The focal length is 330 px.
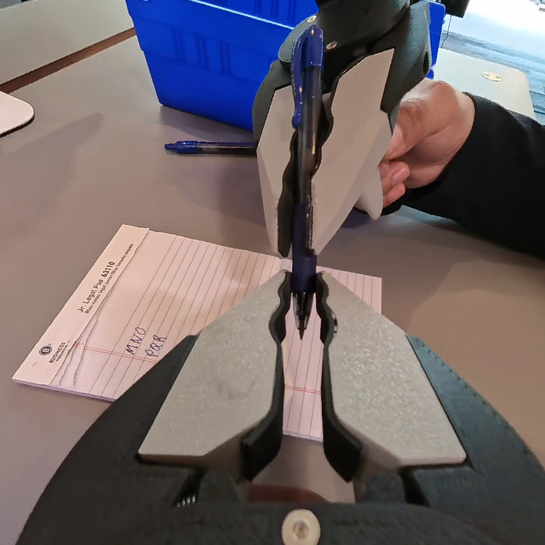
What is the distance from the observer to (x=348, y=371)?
0.261ft

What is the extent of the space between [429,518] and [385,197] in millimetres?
213

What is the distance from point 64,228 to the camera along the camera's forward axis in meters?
0.267

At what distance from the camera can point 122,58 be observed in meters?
0.466

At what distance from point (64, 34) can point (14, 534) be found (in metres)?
0.574

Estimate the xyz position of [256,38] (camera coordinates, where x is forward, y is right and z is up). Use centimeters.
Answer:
(30.1, -1.0, 19.6)

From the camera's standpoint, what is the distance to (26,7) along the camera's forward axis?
542 mm

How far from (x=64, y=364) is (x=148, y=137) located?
24.4cm

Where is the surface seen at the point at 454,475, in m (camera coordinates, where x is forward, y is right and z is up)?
(0.054, 0.034, -0.038)

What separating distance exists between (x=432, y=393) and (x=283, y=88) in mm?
173

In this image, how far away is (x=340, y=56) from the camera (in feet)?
0.574

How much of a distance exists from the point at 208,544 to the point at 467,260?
295 millimetres

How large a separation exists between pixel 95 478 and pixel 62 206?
0.893 ft

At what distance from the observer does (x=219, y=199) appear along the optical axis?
0.301 meters

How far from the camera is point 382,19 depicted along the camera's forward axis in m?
0.163

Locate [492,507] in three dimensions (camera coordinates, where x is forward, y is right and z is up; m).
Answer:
(0.049, 0.038, -0.041)

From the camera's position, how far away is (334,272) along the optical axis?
0.830 feet

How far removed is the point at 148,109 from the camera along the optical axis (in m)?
0.391
